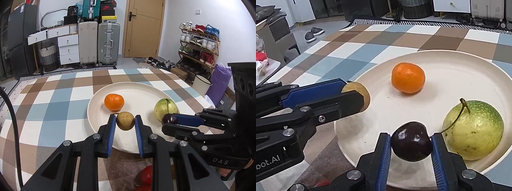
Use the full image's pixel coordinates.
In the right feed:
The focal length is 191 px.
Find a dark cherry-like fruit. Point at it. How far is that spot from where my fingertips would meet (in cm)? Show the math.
Where the fingertips would meet: pixel (412, 145), depth ≈ 12.9 cm
Dark cherry-like fruit: pixel (411, 141), depth ≈ 10.4 cm
Forward = object depth - fingertip depth = 10.4 - 12.9 = -2.5 cm
Right of the fingertips ≈ 0.0 cm
Down from the fingertips ≈ -0.9 cm
Distance = √(forward² + right² + down²) = √((-2.5)² + 0.0² + (-0.9)²) = 2.7 cm
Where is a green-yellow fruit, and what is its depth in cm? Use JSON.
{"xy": [473, 130], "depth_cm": 12.4}
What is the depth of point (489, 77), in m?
0.21
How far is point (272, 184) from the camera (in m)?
0.15
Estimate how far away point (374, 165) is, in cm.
8.0
